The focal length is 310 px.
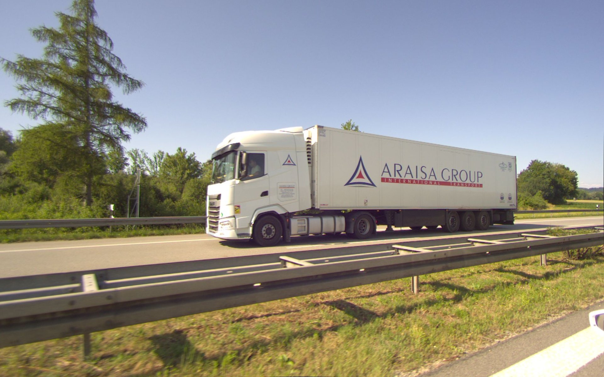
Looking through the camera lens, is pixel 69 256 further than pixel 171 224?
No

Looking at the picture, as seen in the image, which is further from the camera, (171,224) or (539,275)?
(171,224)

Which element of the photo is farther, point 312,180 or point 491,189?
point 491,189

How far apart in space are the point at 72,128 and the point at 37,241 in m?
6.56

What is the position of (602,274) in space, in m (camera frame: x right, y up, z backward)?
(5.75, -1.55, -5.98)

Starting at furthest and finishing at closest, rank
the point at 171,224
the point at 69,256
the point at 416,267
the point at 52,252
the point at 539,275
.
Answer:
1. the point at 171,224
2. the point at 52,252
3. the point at 69,256
4. the point at 539,275
5. the point at 416,267

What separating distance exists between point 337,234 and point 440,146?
6934 mm

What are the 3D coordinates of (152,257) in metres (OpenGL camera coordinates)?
(-4.26, -1.78, -8.67)

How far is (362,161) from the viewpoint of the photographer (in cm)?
1199

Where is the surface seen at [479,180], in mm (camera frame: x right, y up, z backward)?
(9023, 509, -15984)

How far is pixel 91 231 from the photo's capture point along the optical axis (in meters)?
14.7

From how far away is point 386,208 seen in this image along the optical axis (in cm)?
1267

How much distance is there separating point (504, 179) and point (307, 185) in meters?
12.8

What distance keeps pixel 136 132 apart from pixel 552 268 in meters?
18.1

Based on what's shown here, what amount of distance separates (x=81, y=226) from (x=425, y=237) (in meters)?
13.9

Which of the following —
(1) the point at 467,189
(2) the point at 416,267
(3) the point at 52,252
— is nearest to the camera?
(2) the point at 416,267

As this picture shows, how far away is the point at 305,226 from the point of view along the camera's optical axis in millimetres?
10593

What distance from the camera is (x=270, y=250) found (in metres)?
9.78

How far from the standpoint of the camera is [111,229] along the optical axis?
15348mm

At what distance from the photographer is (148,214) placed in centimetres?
1668

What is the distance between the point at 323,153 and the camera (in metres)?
11.1

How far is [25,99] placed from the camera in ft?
45.2

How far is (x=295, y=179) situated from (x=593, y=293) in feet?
25.2
